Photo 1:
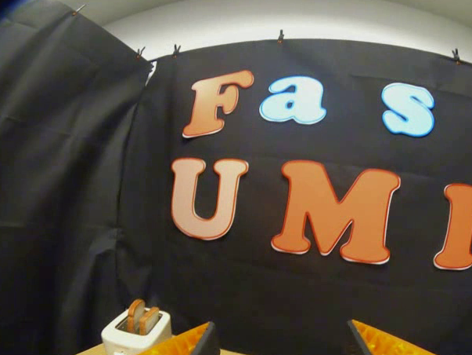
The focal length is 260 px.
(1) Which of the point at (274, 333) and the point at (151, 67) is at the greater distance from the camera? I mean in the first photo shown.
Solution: The point at (151, 67), by depth.
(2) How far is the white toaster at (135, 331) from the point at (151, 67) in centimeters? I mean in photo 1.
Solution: The distance is about 133.4 cm.
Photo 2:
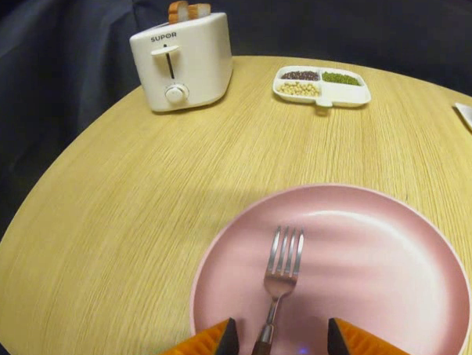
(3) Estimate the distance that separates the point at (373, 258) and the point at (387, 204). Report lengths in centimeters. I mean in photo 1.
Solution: Approximately 19.4 cm.
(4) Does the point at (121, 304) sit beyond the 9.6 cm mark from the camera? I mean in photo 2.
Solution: Yes
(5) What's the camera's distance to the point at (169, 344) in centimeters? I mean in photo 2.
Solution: The camera is 15.9 cm from the point at (169, 344).
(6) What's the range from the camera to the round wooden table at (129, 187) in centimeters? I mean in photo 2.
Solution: About 29.6 cm from the camera.
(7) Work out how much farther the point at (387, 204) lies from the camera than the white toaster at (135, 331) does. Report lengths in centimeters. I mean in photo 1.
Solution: 20.5 cm.
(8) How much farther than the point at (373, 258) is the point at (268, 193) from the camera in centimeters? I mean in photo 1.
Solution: About 17.9 cm.
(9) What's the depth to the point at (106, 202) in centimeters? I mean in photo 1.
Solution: Estimated at 99.6 cm.
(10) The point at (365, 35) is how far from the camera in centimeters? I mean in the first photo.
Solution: The depth is 88.0 cm.
